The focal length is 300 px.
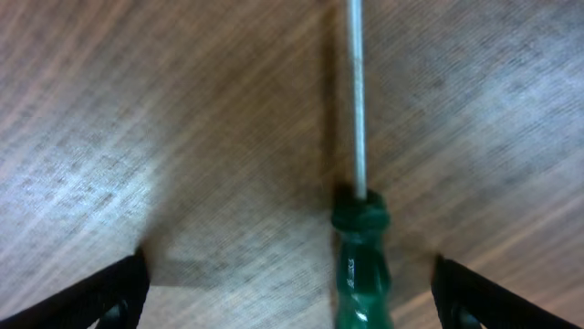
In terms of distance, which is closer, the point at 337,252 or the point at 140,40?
the point at 140,40

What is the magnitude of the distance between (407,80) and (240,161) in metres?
0.05

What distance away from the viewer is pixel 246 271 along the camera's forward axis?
3.87 inches

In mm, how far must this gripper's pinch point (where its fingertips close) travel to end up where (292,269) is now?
3

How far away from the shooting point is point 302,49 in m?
0.07

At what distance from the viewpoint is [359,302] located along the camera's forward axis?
0.09 metres

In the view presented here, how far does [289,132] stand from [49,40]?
65 mm

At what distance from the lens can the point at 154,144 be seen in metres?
0.08

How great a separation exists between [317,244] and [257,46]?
0.201 feet

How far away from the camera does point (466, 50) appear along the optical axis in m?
0.07

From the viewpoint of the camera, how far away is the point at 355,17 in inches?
2.83

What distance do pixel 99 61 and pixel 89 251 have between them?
6.1cm

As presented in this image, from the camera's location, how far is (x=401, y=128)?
8.1 centimetres

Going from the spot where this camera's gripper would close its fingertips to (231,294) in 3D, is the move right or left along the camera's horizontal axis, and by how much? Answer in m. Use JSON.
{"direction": "left", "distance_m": 0.020}

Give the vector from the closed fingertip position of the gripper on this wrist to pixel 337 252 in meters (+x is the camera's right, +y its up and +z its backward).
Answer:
(0.016, 0.006, -0.001)

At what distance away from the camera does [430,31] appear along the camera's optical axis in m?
0.07

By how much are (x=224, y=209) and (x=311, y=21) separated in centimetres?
5.8

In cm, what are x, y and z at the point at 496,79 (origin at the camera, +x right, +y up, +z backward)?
(5.5, 2.2, -7.7)

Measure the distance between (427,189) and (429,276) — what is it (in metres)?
0.03

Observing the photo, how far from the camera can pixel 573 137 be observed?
0.270ft

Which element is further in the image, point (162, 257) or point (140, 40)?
point (162, 257)

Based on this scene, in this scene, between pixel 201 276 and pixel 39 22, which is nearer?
pixel 39 22

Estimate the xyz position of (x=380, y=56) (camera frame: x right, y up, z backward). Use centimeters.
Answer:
(2.3, 2.7, -7.5)

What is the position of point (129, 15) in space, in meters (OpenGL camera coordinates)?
(-0.039, 0.036, -0.072)
